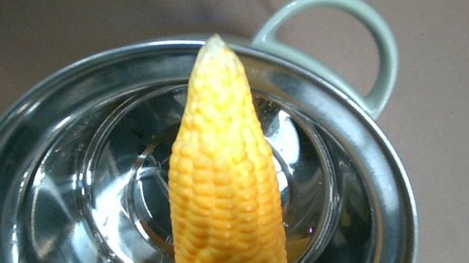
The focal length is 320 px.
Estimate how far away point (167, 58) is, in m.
0.13
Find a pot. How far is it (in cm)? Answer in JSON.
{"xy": [82, 240], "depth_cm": 22.4}
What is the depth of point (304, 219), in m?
0.24
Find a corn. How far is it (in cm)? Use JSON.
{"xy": [225, 196], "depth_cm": 10.6}
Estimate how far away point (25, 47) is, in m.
0.24
